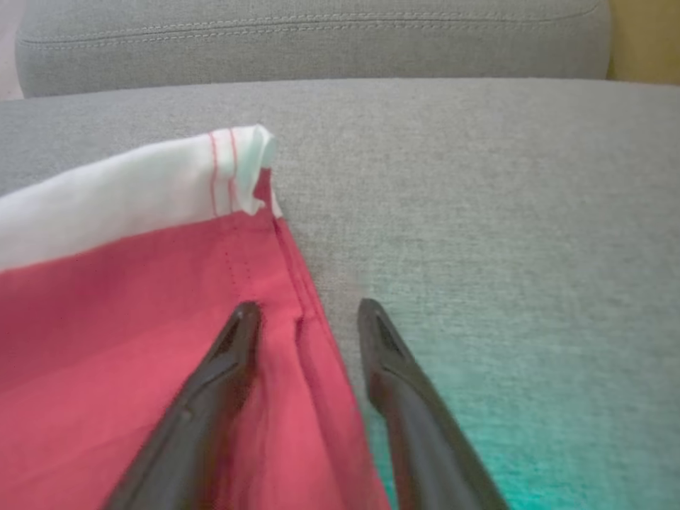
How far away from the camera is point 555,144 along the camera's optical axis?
0.15 m

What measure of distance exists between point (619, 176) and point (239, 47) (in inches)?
10.80

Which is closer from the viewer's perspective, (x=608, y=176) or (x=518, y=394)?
(x=518, y=394)

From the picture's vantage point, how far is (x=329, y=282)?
4.29 inches

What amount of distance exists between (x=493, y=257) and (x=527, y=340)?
0.03 meters

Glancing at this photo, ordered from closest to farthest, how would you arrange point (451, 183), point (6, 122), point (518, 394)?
point (518, 394) < point (451, 183) < point (6, 122)

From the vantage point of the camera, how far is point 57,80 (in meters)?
0.30

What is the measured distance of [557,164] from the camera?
0.464ft

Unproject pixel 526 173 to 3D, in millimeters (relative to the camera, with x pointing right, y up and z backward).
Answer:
(68, 29, -137)

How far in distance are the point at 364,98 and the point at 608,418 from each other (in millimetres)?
148

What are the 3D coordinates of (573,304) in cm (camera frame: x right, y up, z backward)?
(6.7, -1.4, -10.5)

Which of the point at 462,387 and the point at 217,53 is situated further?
the point at 217,53

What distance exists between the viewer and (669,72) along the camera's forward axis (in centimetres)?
30.1

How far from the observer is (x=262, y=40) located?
0.937 ft

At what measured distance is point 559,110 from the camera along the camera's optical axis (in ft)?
0.54

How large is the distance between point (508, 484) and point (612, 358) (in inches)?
1.78

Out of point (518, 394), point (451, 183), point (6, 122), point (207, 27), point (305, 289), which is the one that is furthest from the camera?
point (207, 27)

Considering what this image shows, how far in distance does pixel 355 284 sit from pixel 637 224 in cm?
9.8

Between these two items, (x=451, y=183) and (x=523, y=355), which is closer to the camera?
(x=523, y=355)

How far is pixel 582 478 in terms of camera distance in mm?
81

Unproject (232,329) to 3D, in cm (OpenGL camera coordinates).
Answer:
(-3.0, -2.1, -9.4)

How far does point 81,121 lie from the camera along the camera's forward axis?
0.17 metres

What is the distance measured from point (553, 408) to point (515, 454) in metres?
0.02
